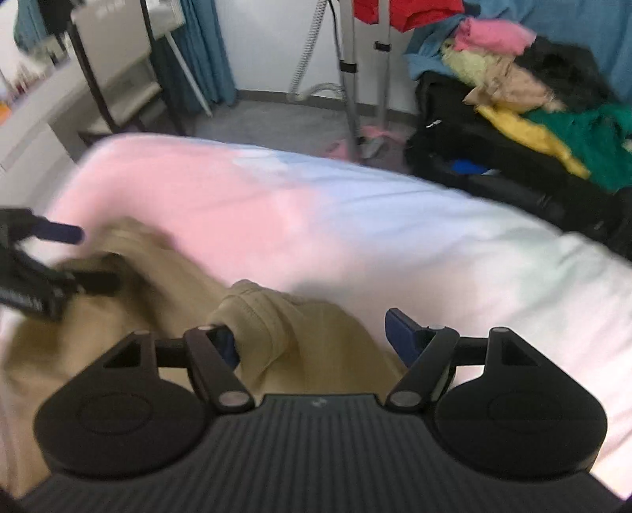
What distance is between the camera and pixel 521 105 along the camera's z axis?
1.837ft

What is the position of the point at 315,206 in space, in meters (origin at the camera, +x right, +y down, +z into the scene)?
(-0.005, -0.034, 0.249)

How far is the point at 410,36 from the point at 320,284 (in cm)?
102.0

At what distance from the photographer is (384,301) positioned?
0.673 feet

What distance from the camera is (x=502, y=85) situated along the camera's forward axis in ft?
1.88

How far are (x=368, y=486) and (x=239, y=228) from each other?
0.748ft

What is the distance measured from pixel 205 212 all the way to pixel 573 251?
1.162 ft

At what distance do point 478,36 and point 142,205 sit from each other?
95.7 centimetres

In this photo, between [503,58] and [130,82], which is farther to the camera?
[130,82]

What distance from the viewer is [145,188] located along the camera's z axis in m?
0.28

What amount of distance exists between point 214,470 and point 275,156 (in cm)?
27.4

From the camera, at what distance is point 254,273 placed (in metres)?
0.22

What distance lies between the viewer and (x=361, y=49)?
1.08 meters

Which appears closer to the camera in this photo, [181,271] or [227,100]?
[181,271]

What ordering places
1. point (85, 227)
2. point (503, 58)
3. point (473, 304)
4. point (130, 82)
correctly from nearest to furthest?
point (473, 304) → point (85, 227) → point (503, 58) → point (130, 82)

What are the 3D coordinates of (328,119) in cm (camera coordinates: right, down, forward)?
(3.6, -61.7, 133.6)

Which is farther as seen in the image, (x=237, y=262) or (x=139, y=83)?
(x=139, y=83)

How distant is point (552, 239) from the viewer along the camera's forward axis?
215 mm

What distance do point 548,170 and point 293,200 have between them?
2.021 feet

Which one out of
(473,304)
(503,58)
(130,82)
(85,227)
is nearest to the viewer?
(473,304)

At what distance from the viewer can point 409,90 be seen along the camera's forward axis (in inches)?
41.87

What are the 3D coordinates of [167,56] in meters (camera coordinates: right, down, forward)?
(-0.740, -0.914, 1.047)

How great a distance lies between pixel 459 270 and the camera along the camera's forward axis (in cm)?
21.1
